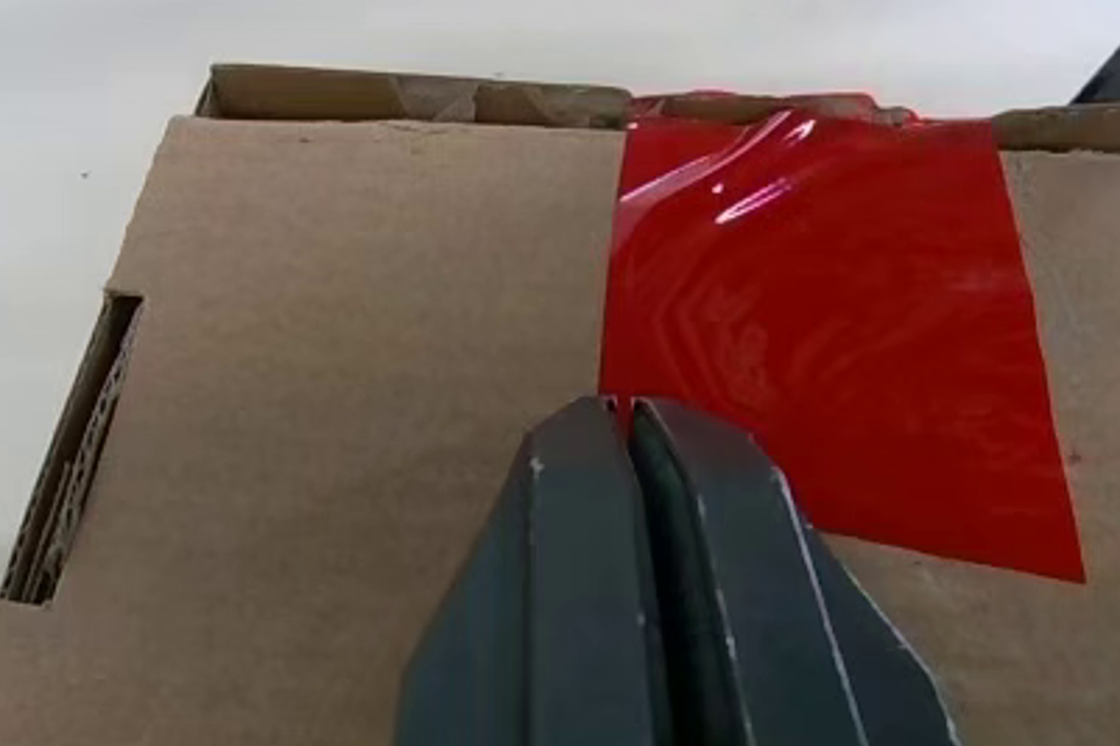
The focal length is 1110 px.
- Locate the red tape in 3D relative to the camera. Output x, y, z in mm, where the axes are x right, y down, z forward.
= (28, -10, 116)
